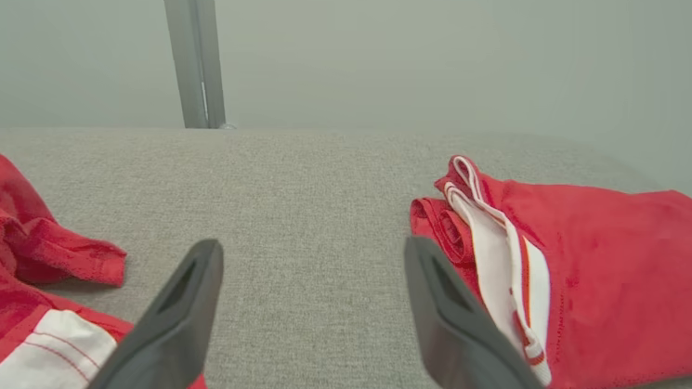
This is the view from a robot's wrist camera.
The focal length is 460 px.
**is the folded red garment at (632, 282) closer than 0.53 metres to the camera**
Yes

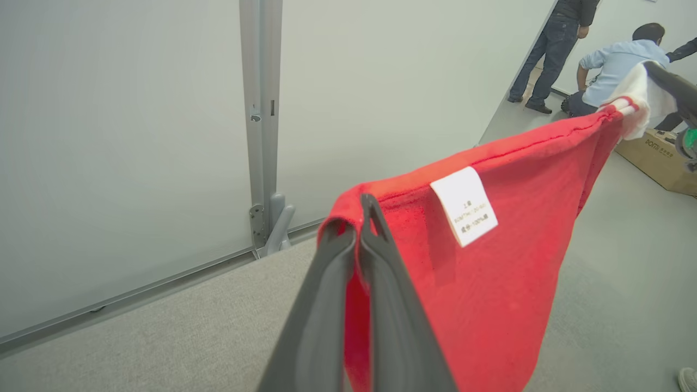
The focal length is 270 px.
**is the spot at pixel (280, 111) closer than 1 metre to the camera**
Yes

